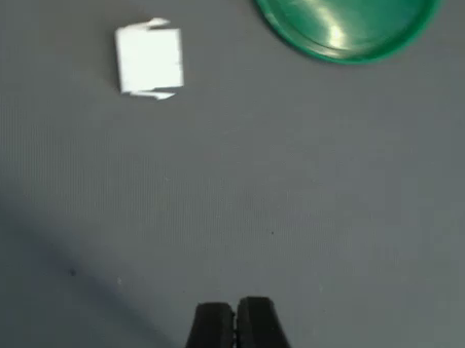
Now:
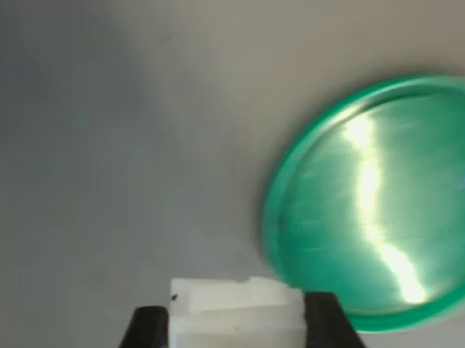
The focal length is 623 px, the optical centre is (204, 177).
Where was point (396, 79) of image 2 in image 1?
out of view
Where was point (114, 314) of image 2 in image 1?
[163, 107]
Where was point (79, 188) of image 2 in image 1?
[110, 0]
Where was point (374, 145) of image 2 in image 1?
out of view
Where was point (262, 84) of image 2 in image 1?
out of view
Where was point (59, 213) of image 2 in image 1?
[100, 24]
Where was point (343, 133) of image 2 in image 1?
out of view
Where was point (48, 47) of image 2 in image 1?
out of view
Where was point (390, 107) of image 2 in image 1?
out of view
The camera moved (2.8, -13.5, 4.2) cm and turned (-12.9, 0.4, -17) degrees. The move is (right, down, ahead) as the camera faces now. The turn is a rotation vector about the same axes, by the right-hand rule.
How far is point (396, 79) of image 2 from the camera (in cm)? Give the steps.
Same point in image 1: out of view, so can't triangulate
Depth ≈ 18.1 cm
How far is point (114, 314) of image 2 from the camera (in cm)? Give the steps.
Same point in image 1: (163, 107)
Lens distortion: small
Corrected for the turn = (163, 107) rotated by (12.9, -0.4, 17) degrees = (201, -50)
Disparity in y = -50 - 314 = -364 px
Pixels from centre = -50 - 177 = -227 px
Depth = (focal length · move down - pixels from centre · move ahead) / disparity = (623 · (-13.5) - (-227) · 4.2) / (-364) = (-8410.5 - (-953.4)) / (-364) = -7457.1 / (-364) = 20.5 cm
